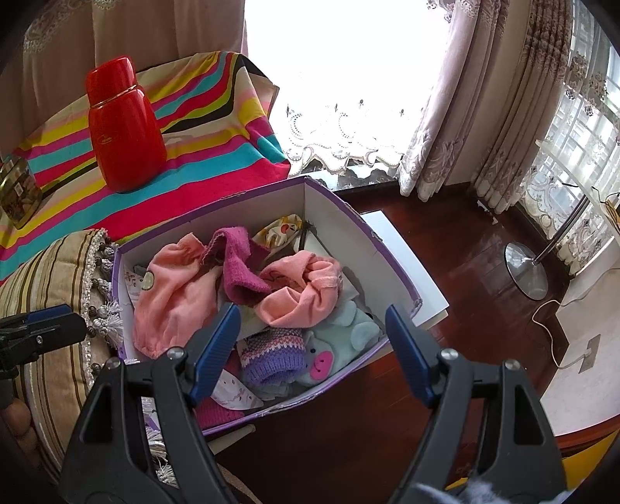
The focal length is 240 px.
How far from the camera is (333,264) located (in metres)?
0.271

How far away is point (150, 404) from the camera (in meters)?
0.147

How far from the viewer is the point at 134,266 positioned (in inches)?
10.11

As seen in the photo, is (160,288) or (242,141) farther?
(242,141)

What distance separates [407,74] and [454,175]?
69.6 centimetres

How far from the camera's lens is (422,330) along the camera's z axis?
0.088 m

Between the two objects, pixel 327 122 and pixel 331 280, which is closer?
pixel 331 280

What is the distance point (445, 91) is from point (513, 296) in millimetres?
1100

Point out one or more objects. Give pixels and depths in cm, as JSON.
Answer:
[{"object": "purple striped hat", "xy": [271, 355], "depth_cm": 22.1}, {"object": "purple-edged box", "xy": [391, 263], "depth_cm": 26.2}, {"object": "magenta knit", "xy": [240, 271], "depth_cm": 21.7}]

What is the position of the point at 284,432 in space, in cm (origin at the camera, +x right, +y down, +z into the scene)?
(-9.5, 63.5, 60.5)

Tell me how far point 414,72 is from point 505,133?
699mm

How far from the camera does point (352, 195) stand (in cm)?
121.1

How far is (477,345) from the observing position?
810 millimetres

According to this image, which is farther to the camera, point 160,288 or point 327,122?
point 327,122

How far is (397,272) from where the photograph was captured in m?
0.257

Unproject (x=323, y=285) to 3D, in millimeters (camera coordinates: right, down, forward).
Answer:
(11, 46, 254)

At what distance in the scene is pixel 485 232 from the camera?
124.2 centimetres

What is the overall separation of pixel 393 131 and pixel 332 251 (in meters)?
0.987
